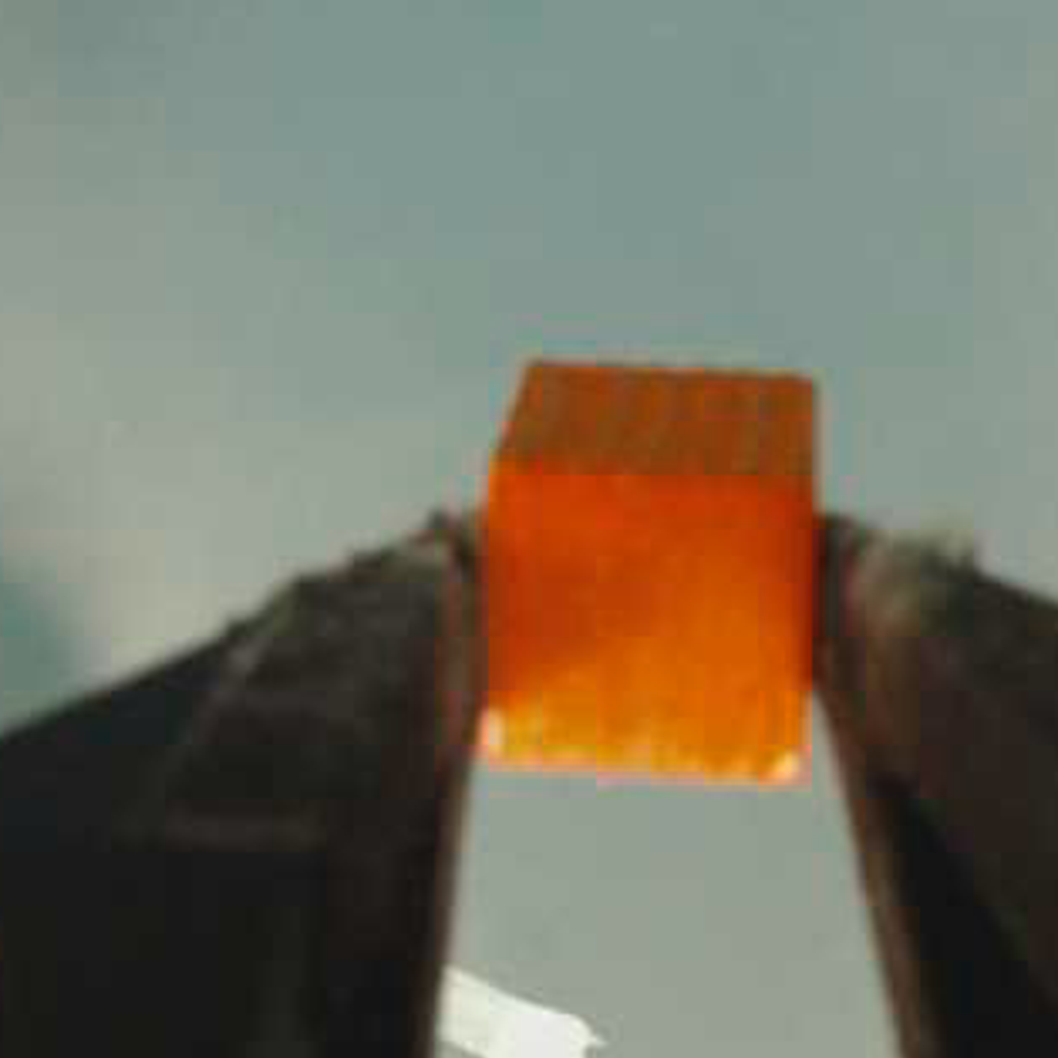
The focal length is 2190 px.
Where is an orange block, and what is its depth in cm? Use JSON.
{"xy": [651, 520], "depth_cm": 13.5}
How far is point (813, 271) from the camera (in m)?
0.28
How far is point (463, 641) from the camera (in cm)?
13.5
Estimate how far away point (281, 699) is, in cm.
10.6
